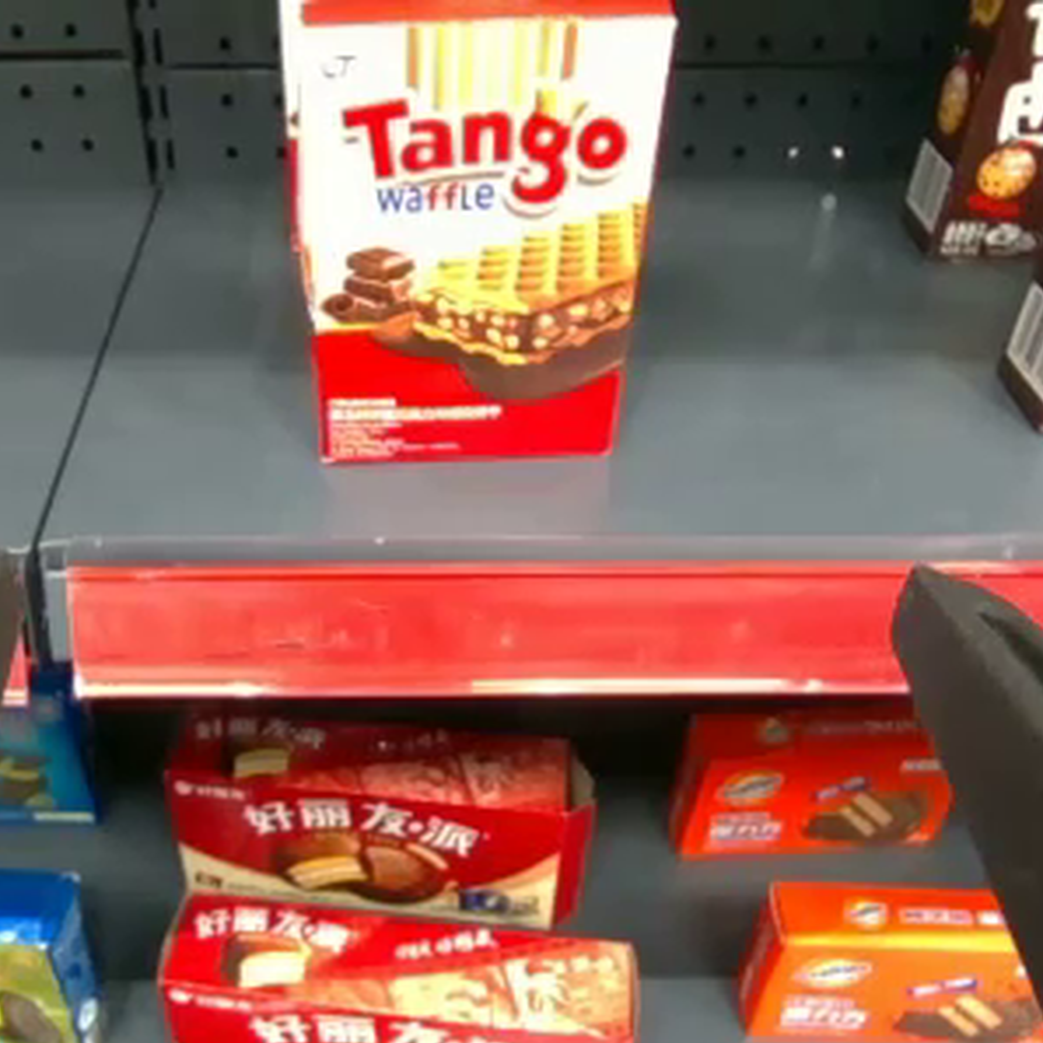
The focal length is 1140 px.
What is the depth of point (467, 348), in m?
0.340
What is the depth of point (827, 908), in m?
0.567
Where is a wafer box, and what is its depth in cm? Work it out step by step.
Pixel: (474, 229)
Opposite edges: (295, 231), (645, 231)
Span in the image = 645 - 295 = 350 px
Physical span: about 9.8 cm
Distance from the camera = focal length * physical span / span in the image = 1140 * 9.8 / 350 = 31.9 cm
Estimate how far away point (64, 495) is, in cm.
35.9
